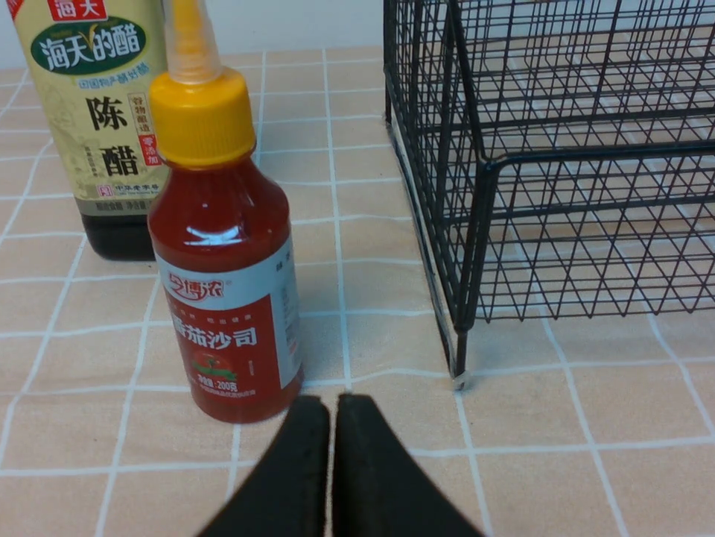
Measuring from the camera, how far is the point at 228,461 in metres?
0.269

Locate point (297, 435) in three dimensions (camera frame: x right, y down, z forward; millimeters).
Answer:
(-9, 24, 98)

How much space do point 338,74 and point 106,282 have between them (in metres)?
0.273

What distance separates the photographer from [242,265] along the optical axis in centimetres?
22.6

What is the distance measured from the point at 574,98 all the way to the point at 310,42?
220 millimetres

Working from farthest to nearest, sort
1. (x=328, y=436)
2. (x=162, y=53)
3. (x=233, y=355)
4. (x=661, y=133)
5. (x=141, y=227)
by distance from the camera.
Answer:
(x=661, y=133), (x=141, y=227), (x=162, y=53), (x=233, y=355), (x=328, y=436)

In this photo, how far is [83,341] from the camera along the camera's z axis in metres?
0.317

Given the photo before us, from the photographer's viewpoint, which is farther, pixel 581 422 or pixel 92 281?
pixel 92 281

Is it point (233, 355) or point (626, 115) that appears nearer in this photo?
point (233, 355)

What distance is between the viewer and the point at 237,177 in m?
0.218

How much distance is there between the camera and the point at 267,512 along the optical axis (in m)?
0.078

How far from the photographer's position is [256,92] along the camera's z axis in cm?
51.2

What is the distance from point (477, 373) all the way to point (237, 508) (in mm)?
234

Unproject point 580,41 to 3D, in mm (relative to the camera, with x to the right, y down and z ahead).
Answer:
(184, -187, 573)

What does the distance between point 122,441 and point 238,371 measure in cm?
6.3

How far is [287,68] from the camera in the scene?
1.780 ft

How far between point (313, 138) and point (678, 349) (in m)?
0.261

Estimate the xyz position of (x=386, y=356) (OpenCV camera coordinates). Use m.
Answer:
(0.013, 0.040, 0.310)

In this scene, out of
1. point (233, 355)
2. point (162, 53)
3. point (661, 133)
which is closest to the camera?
point (233, 355)

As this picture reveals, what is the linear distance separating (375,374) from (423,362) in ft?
0.074

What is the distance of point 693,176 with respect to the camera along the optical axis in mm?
409

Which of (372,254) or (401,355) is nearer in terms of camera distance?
(401,355)

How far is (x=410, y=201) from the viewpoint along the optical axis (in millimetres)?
405
